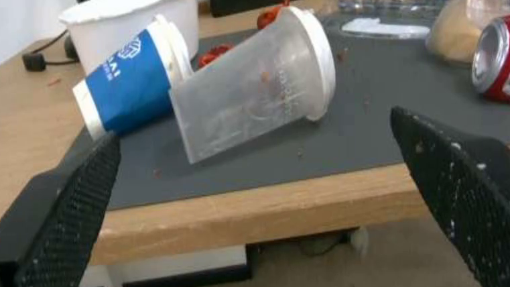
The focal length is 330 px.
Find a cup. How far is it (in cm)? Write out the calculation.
Pixel: (273, 80)
Edge pixels: (173, 108), (331, 53)
Size in pixels = √((331 − 173)² + (108 − 53)²) = 167 px
Real size ≈ 14.8 cm
Depth = focal length × real size / size in pixels = 330 × 14.8 / 167 = 29.2 cm
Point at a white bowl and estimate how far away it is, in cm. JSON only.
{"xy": [102, 23], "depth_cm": 44.1}
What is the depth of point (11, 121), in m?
0.49
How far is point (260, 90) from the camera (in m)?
0.29
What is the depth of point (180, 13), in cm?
48.4
